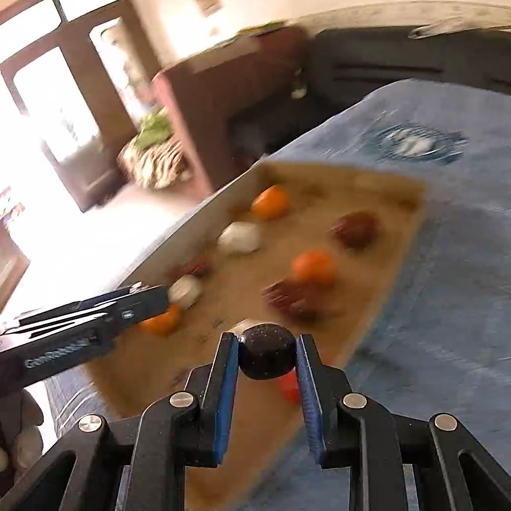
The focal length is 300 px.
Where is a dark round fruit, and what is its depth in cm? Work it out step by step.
Pixel: (269, 351)
Endpoints: (264, 323), (269, 379)
Size in pixels = sqrt((269 - 264)^2 + (379 - 323)^2) = 56 px
Physical size: about 2.3 cm
Distance = focal length * physical size / size in pixels = 300 * 2.3 / 56 = 12.3 cm
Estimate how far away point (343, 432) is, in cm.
6.8
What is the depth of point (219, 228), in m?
0.334
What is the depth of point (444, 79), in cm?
94.0
